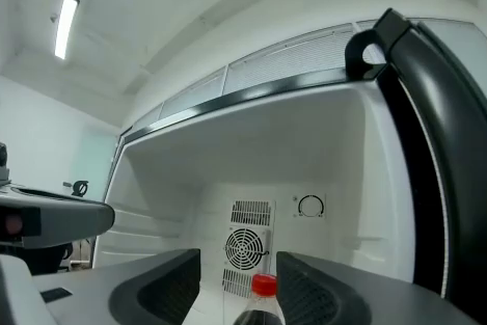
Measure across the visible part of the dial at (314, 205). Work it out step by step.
Actual size ≈ 4.7 cm
Edges: (298, 205), (324, 205)
Size in pixels = 324 - 298 = 26 px
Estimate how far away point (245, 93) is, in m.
0.140
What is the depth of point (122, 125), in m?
2.835
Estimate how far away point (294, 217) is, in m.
0.272
